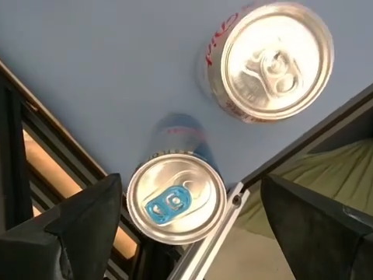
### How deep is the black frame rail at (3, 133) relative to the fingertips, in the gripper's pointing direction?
about 75 mm

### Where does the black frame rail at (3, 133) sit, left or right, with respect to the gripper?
left

